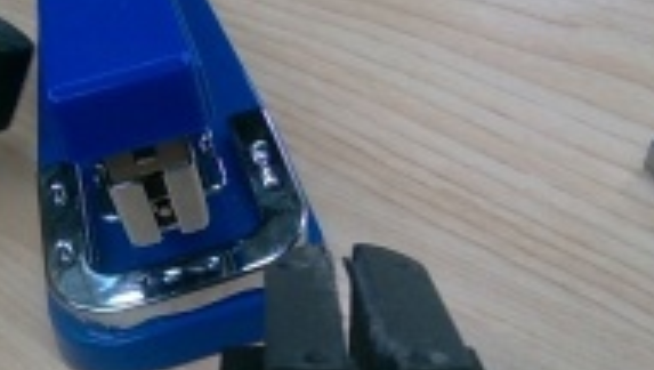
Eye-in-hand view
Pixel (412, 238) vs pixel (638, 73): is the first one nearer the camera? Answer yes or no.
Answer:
yes
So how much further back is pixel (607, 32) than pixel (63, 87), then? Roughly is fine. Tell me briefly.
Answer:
0.10 meters.
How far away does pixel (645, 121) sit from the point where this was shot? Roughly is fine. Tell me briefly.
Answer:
About 0.18 meters.
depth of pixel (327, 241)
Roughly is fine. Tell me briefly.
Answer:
0.16 meters.
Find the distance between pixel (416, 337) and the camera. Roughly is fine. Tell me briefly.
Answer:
About 0.07 meters from the camera.
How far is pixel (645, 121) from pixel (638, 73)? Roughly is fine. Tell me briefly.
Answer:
0.02 meters
